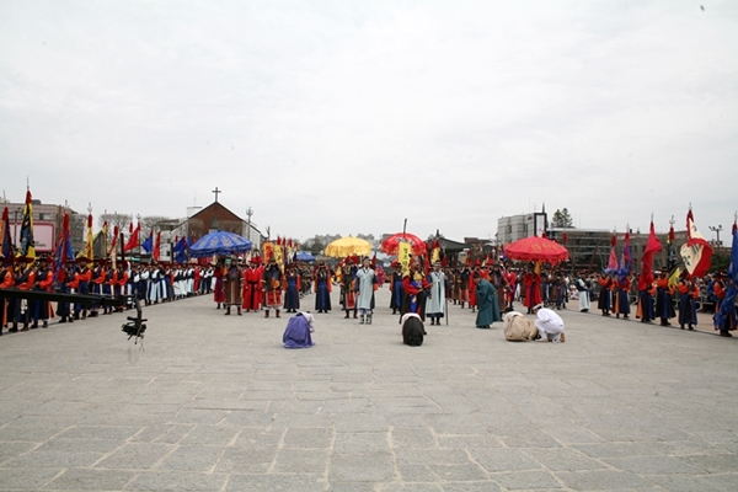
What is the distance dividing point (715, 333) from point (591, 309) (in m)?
11.2

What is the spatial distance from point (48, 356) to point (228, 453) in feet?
21.7

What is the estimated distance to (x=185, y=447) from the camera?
518 cm

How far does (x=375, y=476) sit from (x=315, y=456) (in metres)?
0.65

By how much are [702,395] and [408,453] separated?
4.66 metres

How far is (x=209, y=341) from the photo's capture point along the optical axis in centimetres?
1233

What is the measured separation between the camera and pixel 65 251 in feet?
53.0

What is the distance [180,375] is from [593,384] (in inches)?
226

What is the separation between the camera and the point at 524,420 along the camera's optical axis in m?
6.26

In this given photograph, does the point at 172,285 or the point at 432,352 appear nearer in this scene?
the point at 432,352

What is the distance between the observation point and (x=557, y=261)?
2044cm

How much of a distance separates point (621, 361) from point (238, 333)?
818cm

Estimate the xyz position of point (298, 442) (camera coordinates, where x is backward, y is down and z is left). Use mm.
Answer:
(-5371, 1758, 634)

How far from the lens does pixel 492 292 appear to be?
16625mm

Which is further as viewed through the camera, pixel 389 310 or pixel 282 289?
pixel 389 310

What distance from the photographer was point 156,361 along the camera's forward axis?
9688mm

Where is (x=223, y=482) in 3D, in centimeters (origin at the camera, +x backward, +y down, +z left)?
(-436, 172, 106)

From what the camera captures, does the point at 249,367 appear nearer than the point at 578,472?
No

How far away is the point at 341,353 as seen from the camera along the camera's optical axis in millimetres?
10758

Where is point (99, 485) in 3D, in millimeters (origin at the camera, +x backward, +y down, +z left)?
(-4273, 1706, 1925)

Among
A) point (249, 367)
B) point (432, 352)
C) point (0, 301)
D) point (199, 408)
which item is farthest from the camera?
point (0, 301)

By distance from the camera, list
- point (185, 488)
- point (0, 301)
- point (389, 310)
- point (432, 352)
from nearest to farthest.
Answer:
1. point (185, 488)
2. point (432, 352)
3. point (0, 301)
4. point (389, 310)

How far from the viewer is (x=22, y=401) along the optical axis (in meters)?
6.75
